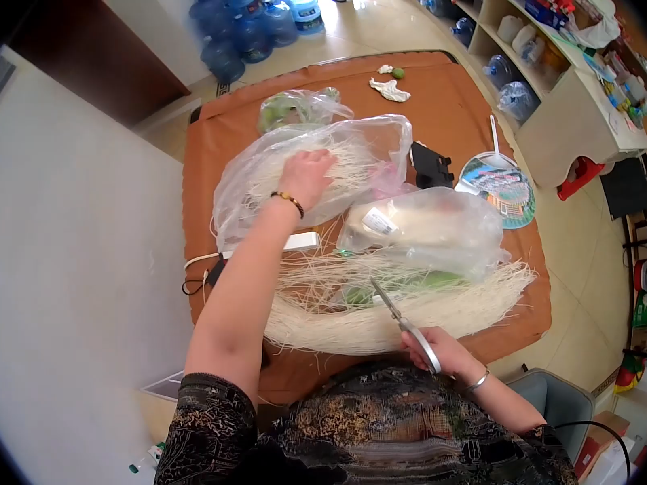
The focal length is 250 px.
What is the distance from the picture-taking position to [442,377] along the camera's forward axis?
35.2cm

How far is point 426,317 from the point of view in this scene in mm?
428

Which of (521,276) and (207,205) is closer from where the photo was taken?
(521,276)

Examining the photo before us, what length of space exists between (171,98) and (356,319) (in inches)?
105.97

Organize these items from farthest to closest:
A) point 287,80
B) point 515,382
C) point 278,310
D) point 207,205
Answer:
point 515,382
point 287,80
point 207,205
point 278,310

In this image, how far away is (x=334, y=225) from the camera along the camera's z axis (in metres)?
0.56

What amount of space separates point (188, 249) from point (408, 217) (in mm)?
565

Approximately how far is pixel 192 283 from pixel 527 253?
34.76 inches

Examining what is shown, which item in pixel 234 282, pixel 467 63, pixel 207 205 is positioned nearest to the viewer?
pixel 234 282

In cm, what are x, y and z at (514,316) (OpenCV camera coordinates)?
(45.3, 17.5, 44.6)

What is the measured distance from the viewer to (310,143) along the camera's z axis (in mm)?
439

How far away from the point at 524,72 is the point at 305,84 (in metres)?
1.31

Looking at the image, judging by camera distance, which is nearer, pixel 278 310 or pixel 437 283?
pixel 437 283

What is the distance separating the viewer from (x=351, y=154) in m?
0.53

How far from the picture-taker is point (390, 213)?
461mm

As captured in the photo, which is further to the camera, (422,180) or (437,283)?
(422,180)

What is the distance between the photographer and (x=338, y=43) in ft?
5.63

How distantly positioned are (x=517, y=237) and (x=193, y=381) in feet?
2.29

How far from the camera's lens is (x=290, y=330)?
46.1 centimetres

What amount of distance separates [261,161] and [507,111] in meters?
1.63

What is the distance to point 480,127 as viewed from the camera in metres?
0.54

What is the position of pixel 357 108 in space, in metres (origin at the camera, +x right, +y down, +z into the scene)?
(0.095, -0.378, 0.627)

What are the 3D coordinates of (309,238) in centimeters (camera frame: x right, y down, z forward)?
(-3.0, -0.8, 53.8)
